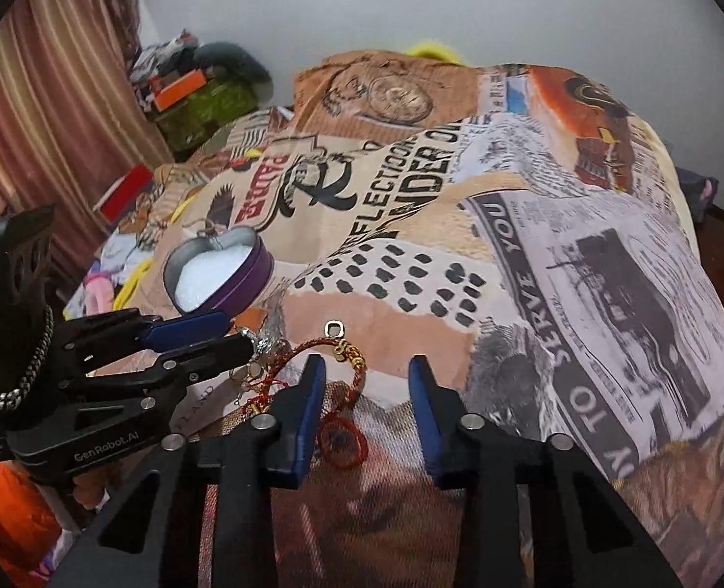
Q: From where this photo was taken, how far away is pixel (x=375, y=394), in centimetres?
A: 14 cm.
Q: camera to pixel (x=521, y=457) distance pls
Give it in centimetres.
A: 6 cm.
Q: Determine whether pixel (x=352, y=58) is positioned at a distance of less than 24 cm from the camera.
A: No.
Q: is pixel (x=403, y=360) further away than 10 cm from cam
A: Yes.
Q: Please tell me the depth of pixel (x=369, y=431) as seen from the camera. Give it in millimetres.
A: 127 mm.
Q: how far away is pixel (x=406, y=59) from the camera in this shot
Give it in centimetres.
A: 54 cm.
